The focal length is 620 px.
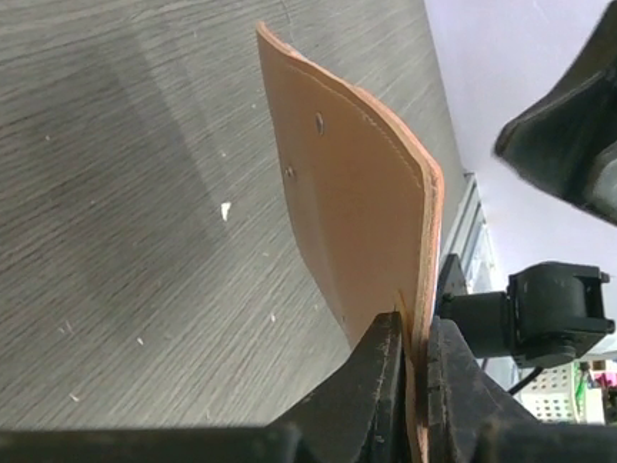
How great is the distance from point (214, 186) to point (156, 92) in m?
0.050

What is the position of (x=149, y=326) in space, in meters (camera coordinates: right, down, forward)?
(-0.059, 0.037, 0.249)

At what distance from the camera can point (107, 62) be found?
0.251 m

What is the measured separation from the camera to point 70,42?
236mm

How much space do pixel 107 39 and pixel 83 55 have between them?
16mm

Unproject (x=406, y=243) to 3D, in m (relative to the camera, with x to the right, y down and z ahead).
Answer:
(0.021, 0.003, 0.130)

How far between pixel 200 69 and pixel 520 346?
366 mm

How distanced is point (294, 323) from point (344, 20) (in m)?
0.250

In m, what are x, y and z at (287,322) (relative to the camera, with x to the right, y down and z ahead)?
(-0.010, 0.049, 0.340)

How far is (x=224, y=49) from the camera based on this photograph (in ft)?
1.063

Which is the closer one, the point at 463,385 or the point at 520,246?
the point at 463,385

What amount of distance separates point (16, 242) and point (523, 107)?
2.189 ft

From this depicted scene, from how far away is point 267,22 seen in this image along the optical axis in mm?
369

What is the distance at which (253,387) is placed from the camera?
11.99 inches

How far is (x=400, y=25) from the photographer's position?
2.017 feet

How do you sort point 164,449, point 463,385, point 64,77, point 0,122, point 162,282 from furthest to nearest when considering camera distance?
point 162,282
point 64,77
point 0,122
point 463,385
point 164,449

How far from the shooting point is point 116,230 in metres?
0.242

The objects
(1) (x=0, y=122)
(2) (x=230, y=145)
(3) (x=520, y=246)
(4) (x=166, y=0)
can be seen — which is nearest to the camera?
(1) (x=0, y=122)

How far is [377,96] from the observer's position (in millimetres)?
525

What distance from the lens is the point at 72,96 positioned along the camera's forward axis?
233mm

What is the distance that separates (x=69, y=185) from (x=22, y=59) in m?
0.042

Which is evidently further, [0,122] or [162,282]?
[162,282]
